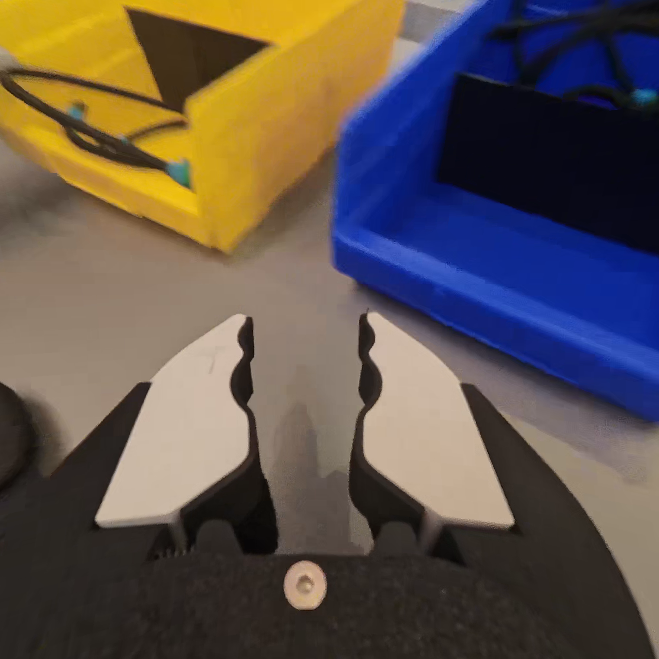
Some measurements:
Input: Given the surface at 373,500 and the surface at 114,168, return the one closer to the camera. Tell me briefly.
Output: Going with the surface at 373,500.
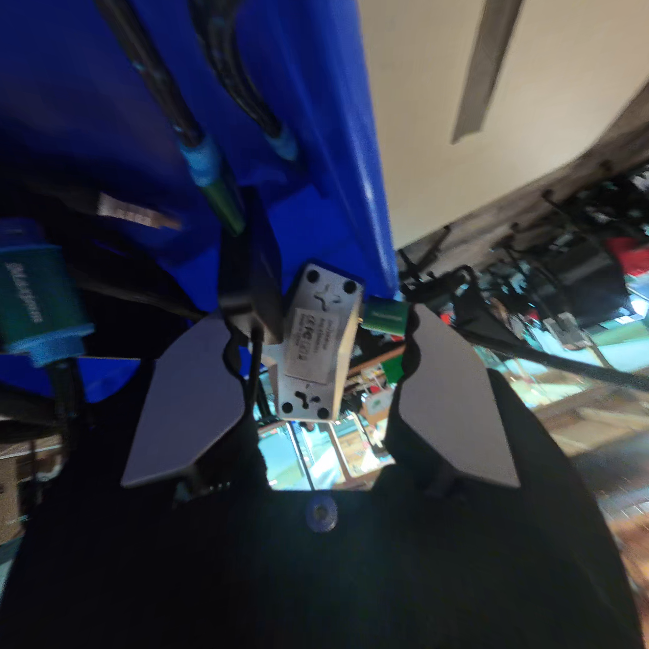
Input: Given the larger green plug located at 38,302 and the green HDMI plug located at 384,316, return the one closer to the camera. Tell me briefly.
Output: Going with the larger green plug.
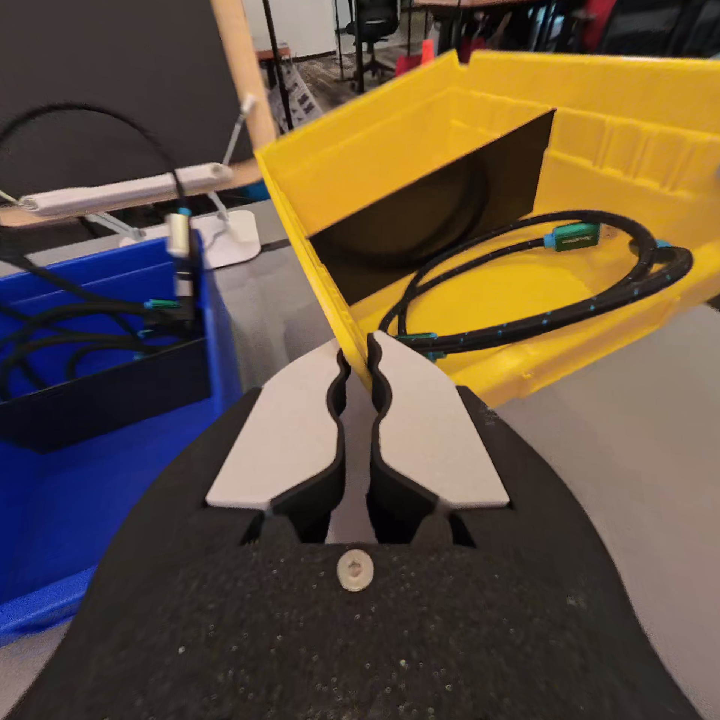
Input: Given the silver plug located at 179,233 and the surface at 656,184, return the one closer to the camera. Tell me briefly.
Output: Going with the surface at 656,184.
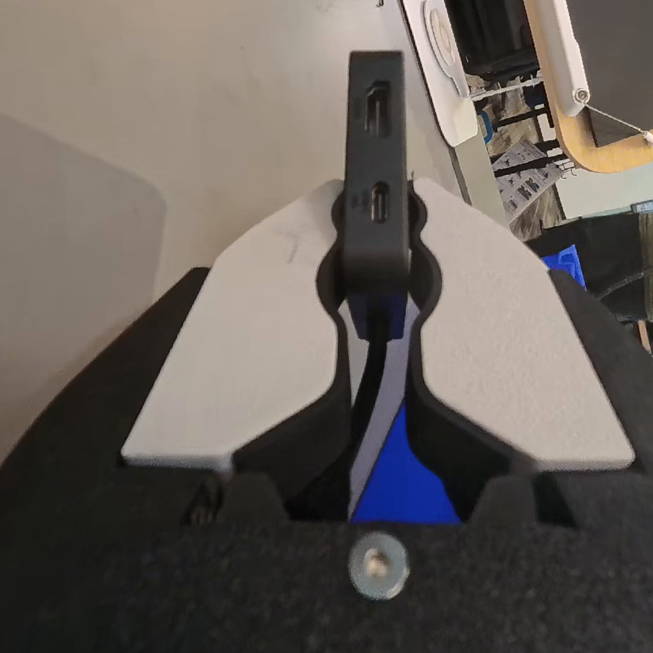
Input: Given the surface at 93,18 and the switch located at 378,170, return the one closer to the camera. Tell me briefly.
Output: Going with the switch located at 378,170.
